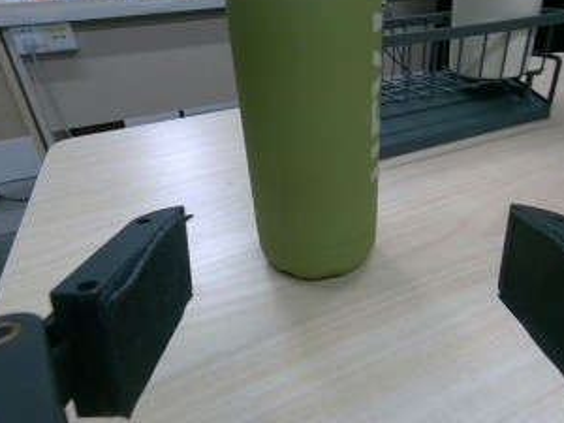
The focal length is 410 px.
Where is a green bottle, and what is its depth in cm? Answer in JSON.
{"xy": [303, 14], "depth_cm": 16.0}
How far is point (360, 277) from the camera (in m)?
0.23
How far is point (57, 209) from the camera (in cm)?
32.1
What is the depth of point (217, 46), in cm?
154.3
